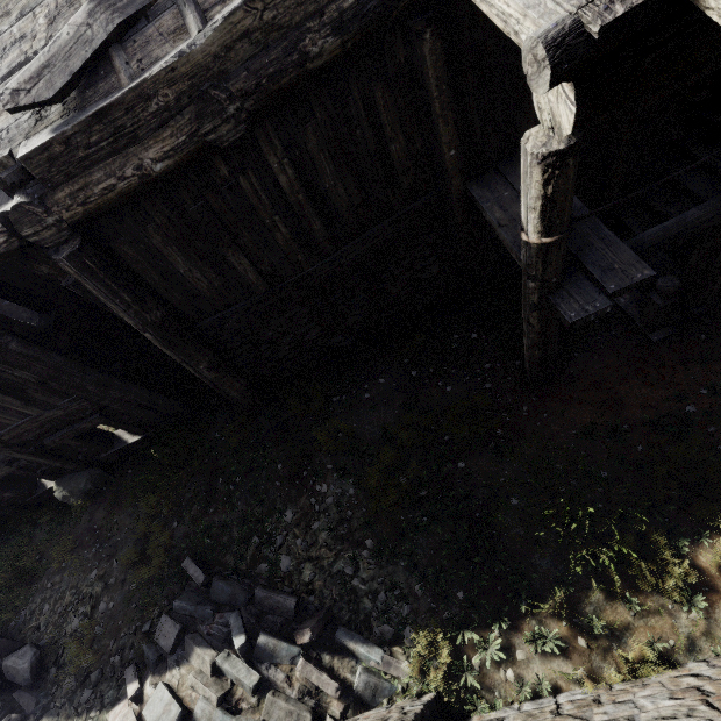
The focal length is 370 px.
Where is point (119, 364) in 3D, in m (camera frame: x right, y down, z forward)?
(-4.82, 0.08, 7.40)

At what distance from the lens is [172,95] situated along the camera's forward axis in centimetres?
379

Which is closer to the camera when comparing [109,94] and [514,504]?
[109,94]

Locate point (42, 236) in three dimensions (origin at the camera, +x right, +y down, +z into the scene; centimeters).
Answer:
(-381, -148, 442)

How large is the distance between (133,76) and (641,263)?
222 inches

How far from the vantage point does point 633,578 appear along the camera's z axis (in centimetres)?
456

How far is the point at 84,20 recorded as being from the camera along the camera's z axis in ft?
12.1

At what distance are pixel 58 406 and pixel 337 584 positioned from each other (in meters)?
5.82

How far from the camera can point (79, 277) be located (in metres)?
4.75

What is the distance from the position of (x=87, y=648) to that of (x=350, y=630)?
4.85 metres

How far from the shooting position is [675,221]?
415 centimetres

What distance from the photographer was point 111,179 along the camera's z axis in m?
4.12

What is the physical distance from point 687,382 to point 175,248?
7467 mm

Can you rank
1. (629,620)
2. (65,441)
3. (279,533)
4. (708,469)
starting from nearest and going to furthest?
(629,620), (708,469), (279,533), (65,441)

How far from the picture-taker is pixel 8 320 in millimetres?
5957

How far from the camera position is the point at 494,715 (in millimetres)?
4209

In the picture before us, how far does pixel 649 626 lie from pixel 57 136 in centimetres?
839

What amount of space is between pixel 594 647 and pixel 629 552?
3.82 feet

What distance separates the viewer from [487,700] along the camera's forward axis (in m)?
4.47

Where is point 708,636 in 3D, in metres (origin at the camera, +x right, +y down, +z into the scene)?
(3.74, 2.97, 4.04)

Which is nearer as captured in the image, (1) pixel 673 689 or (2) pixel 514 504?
(1) pixel 673 689

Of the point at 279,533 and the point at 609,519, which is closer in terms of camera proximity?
the point at 609,519

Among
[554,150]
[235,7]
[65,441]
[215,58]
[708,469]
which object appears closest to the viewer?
[554,150]
